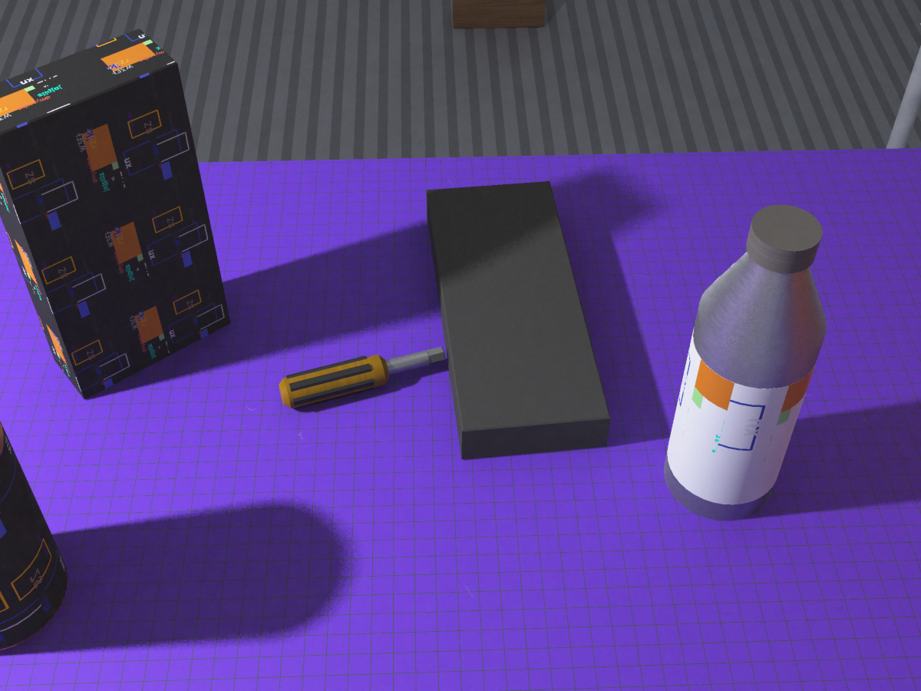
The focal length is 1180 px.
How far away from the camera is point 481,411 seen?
0.634 meters

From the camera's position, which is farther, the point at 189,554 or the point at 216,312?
the point at 216,312

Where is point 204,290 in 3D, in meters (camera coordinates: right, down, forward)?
(-0.148, -0.032, 0.681)

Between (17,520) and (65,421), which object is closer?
(17,520)

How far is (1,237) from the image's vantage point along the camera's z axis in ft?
2.509

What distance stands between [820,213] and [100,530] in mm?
495

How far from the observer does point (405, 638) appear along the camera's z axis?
0.572m

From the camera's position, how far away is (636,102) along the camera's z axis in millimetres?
2353

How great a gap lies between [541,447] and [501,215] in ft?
0.557

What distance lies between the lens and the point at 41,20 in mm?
2547

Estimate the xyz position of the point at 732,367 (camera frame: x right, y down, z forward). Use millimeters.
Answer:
(124, 10, 536)

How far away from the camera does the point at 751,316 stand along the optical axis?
1.708 ft

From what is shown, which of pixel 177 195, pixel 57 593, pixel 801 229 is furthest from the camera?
pixel 177 195

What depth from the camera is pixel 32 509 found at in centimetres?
53.8

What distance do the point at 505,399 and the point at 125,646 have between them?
0.230 m

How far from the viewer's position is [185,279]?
0.666 meters

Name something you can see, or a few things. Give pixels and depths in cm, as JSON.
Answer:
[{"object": "box", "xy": [513, 323], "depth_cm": 67.8}, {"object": "screwdriver", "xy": [349, 377], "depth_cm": 66.3}]

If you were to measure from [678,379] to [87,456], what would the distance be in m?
0.336
